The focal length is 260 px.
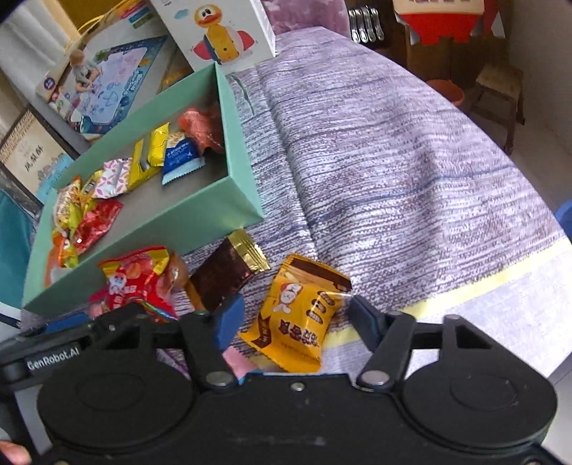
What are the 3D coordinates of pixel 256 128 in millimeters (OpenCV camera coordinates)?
(-44, -115, 273)

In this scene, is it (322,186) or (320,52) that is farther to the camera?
(320,52)

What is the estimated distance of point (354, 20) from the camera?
0.564 meters

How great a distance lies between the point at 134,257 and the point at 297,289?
14.3cm

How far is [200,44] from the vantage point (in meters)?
0.321

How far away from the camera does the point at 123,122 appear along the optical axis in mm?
303

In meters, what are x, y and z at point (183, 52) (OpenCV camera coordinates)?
(-0.184, -0.294, 0.328)

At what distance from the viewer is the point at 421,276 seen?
153mm

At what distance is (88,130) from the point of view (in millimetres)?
413

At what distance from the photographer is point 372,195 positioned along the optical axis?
0.190 m

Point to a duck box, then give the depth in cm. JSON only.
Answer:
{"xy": [221, 32], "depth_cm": 31.0}

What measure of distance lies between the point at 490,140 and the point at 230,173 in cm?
24.3

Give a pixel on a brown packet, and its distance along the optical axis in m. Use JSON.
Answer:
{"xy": [221, 275], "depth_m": 0.191}

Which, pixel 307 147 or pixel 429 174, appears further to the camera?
pixel 307 147

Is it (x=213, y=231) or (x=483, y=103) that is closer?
(x=213, y=231)

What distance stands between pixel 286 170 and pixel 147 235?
131mm

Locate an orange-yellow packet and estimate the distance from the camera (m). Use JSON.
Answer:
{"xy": [300, 318], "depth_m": 0.140}

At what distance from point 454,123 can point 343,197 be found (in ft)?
0.481

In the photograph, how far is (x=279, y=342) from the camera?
0.146 metres

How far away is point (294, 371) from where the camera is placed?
13.5cm
